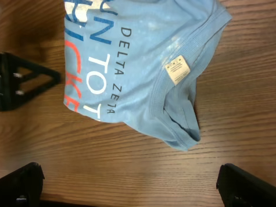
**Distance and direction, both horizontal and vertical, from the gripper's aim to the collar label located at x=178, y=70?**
right by 6.8 cm, then up by 0.3 cm

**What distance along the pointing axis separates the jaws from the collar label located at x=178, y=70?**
19.4 cm

